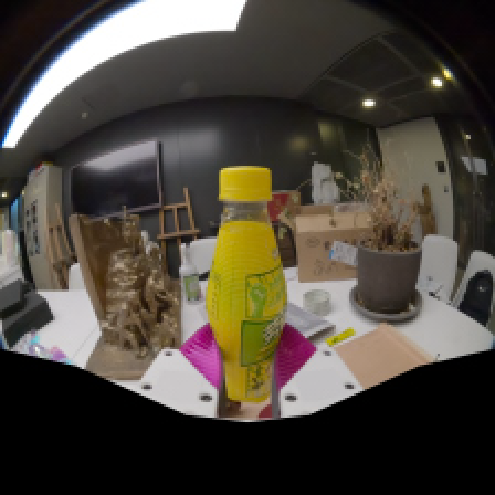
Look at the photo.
Please, the length of the yellow cap located at (235, 182)? No need to be exact. Tell me briefly. Maybe 0.03 m.
Would you say the yellow cap located at (235, 182) or the small plastic bottle located at (188, 272) is farther from the camera? Answer in a sentence. The small plastic bottle is deeper.
